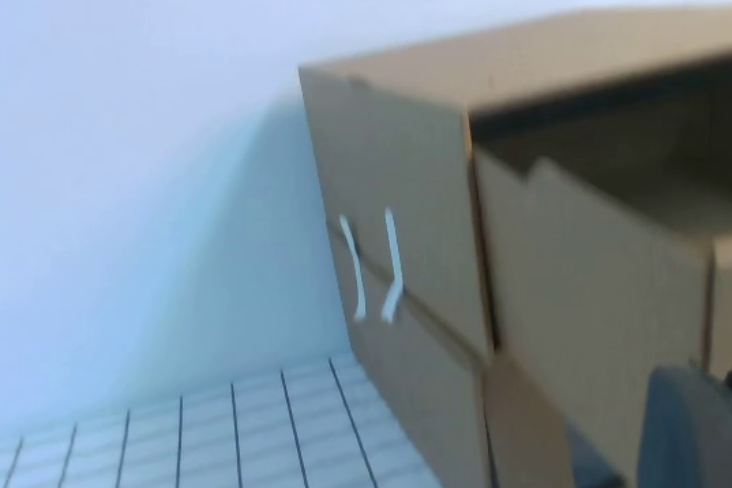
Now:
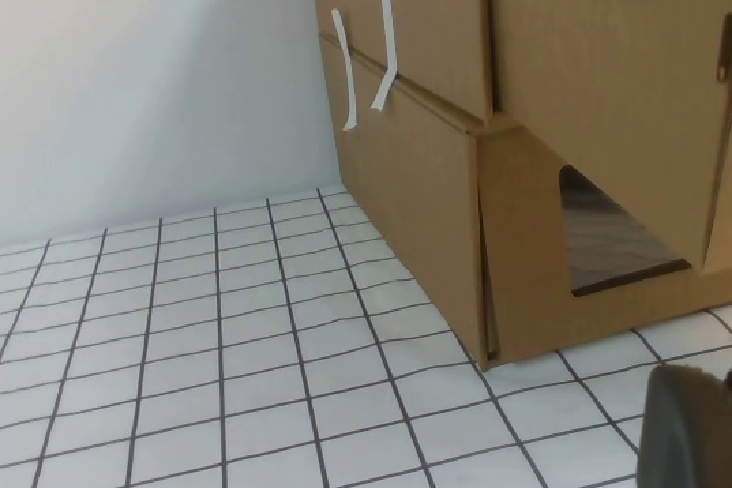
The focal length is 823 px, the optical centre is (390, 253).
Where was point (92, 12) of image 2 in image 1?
[117, 221]
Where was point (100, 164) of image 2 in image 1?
[124, 353]
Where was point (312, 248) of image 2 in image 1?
[329, 431]
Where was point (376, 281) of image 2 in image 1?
[391, 469]
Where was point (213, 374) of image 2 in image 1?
out of view
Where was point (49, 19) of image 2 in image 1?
[78, 230]
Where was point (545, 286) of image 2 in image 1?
out of view
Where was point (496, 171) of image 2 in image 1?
[500, 397]
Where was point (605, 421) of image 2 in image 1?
out of view
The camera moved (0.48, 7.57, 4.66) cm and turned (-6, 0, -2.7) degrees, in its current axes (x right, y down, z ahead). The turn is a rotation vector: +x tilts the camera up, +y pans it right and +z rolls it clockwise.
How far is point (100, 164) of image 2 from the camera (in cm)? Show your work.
Match in image 1: (124, 353)
Lens distortion: small
With the camera's turn undone = (124, 353) rotated by (6, 0, 2.7) degrees = (123, 254)
Disparity in y = 254 - 164 = 90 px
Pixels from centre = 254 - 253 = 1 px
Depth = (focal length * move down - pixels from centre * move ahead) / disparity = (823 * 7.57 - 1 * 4.66) / 90 = (6230.11 - 4.66) / 90 = 6225.45 / 90 = 69.2 cm
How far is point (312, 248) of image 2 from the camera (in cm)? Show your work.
Match in image 1: (329, 431)
Lens distortion: small
With the camera's turn undone = (329, 431) rotated by (6, 0, 2.7) degrees = (324, 339)
Disparity in y = 339 - 248 = 91 px
Pixels from centre = 339 - 253 = 86 px
Depth = (focal length * move down - pixels from centre * move ahead) / disparity = (823 * 7.57 - 86 * 4.66) / 91 = (6230.11 - 400.76) / 91 = 5829.35 / 91 = 64.1 cm
